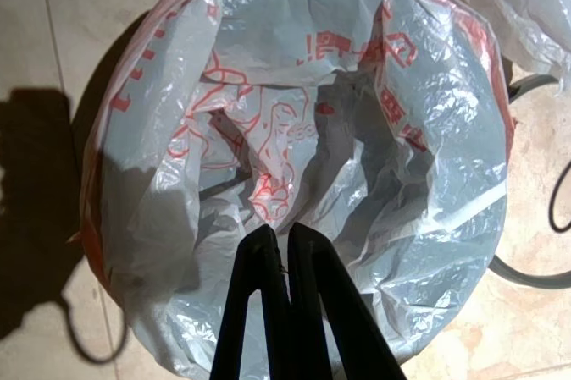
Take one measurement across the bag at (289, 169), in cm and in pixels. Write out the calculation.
Actual size: about 25.7 cm
Edge pixels: (84, 169), (504, 169)
Size in the image = 504 - 84 = 420 px
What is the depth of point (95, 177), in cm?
30.3
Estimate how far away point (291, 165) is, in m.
0.44
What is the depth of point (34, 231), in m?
0.58
